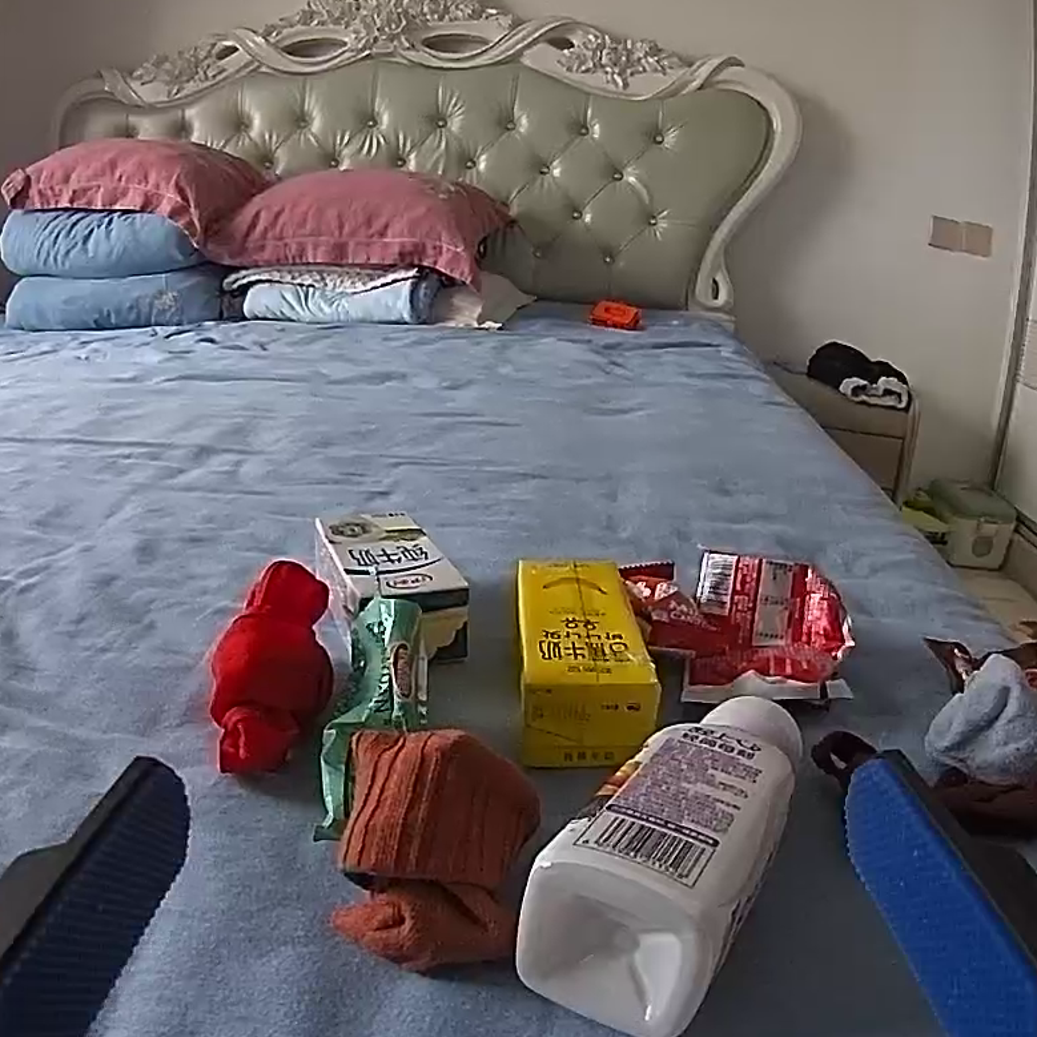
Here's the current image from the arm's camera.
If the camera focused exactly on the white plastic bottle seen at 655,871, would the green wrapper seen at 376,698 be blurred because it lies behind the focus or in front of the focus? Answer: Behind the focus
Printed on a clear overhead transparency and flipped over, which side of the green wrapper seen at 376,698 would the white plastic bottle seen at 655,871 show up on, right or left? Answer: Left
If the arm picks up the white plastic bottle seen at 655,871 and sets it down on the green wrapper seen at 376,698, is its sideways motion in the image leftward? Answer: Yes
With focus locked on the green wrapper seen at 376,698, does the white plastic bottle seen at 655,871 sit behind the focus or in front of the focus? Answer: In front of the focus
